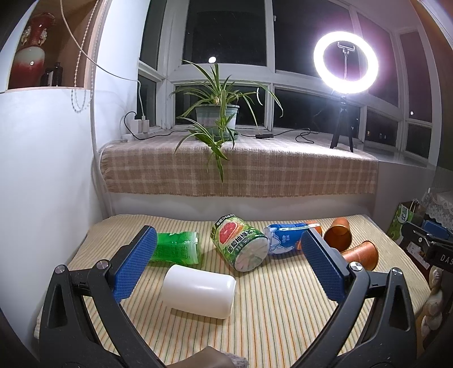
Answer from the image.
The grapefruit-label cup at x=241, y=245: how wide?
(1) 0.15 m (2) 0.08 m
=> 2
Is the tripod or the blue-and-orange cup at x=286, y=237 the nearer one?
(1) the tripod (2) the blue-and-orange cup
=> 2
